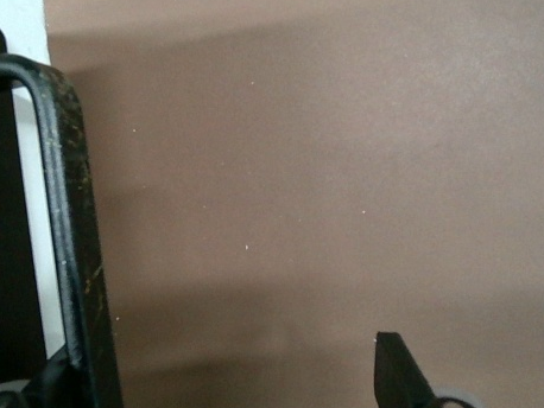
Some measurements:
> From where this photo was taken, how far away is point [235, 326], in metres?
0.292 m.
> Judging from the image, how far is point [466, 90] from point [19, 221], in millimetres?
241 mm.
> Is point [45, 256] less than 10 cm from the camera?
No.
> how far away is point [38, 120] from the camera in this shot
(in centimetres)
13.4 cm.
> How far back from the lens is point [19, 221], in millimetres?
154 mm.
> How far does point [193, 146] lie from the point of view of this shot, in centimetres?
29.3 cm.
